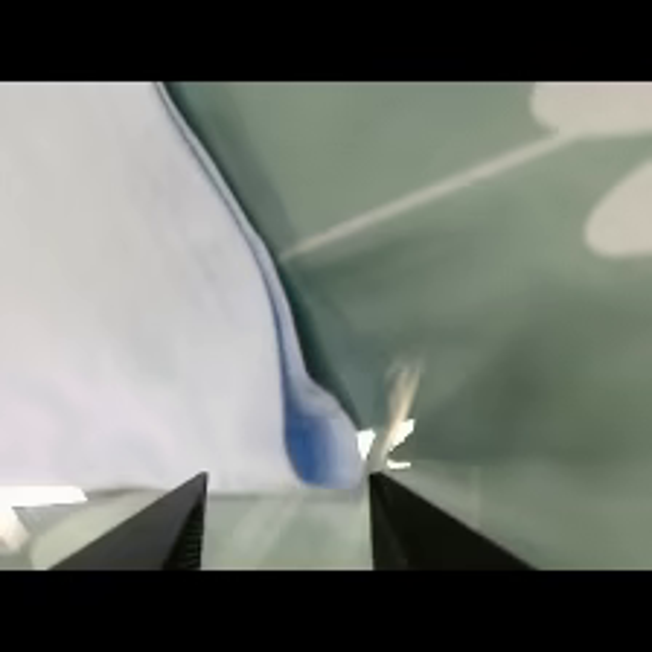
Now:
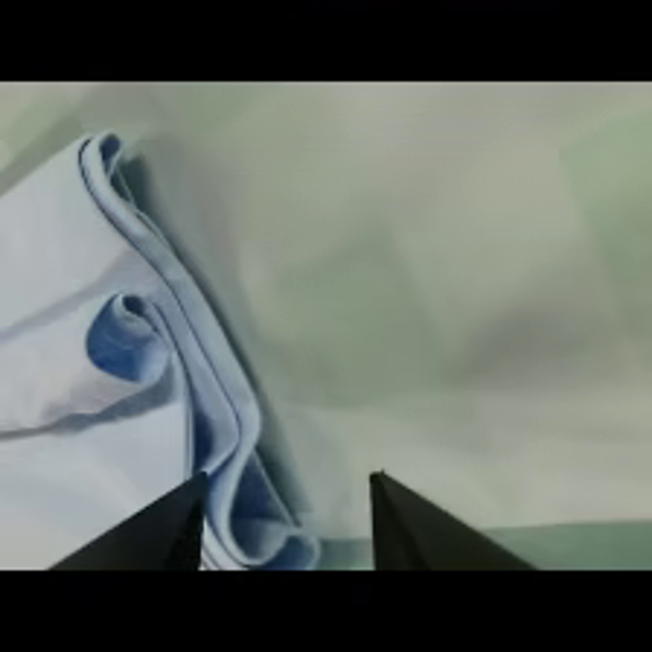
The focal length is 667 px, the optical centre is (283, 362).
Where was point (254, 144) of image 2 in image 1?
out of view
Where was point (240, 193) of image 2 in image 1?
out of view
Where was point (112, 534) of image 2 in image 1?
on the gripper
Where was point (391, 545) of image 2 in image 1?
on the gripper
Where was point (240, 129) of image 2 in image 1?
out of view
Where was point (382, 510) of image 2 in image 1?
on the gripper
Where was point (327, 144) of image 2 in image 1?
out of view
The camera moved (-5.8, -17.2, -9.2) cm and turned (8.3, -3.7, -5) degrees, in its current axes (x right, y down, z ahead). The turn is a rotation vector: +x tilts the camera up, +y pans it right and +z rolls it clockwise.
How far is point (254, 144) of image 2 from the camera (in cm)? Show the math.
Match in image 1: out of view, so can't triangulate
Depth: about 19.2 cm
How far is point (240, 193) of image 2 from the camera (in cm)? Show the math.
Match in image 1: out of view, so can't triangulate
Depth: about 20.2 cm
